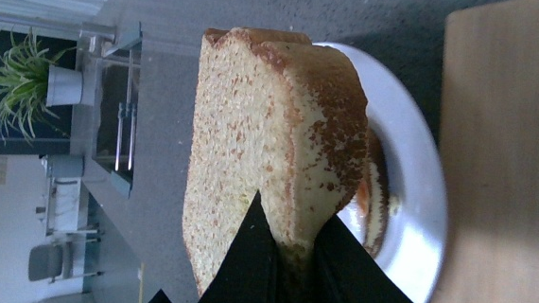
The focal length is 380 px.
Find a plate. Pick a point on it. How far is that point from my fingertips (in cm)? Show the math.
Where the fingertips would meet: pixel (273, 190), depth ≈ 10.0 cm
Plate: pixel (414, 177), depth ≈ 19.2 cm
Ahead = object depth - fingertip depth = 19.2 - 10.0 = 9.2 cm
Right of the fingertips ≈ 7.9 cm
Down from the fingertips ≈ 1.4 cm
Total distance = √(ahead² + right² + down²) = √(9.2² + 7.9² + 1.4²) = 12.2 cm
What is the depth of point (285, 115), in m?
0.077
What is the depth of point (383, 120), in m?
0.210
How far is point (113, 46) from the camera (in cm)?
106.3
